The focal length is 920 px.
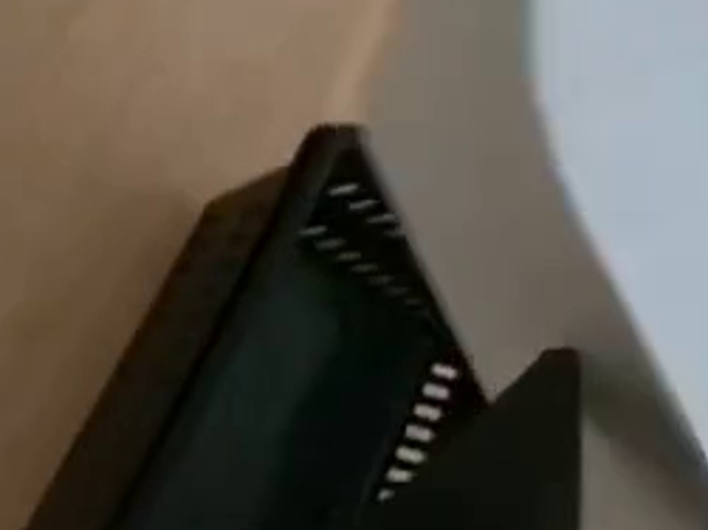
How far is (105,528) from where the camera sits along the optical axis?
17.9 cm

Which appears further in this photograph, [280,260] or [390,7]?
[390,7]

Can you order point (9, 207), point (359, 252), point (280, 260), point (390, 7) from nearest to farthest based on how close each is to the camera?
1. point (280, 260)
2. point (9, 207)
3. point (359, 252)
4. point (390, 7)

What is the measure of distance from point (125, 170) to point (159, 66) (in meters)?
0.03

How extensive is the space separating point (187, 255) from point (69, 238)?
26 millimetres

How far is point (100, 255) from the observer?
0.746ft

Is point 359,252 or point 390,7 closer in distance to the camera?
point 359,252

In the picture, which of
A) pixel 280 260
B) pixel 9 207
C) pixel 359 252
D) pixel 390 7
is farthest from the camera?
pixel 390 7

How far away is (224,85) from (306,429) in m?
0.09

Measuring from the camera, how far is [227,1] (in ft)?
0.80

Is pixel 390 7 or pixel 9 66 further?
pixel 390 7

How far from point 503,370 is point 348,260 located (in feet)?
0.42

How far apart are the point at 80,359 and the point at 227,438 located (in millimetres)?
42

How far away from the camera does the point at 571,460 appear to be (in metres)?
0.08

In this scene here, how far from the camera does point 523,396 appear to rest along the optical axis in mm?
88

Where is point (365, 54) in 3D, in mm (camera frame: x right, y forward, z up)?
(4, 273, 62)

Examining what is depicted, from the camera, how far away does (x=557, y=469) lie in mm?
76

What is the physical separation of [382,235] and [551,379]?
0.479ft

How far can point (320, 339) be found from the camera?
0.860ft

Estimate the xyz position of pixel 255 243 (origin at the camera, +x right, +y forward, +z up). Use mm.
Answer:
(-19, 197, 4)

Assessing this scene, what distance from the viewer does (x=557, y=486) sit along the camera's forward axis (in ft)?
0.25

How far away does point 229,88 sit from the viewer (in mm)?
245

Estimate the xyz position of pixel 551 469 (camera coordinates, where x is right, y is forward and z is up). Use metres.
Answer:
(0.016, 0.074, -0.017)
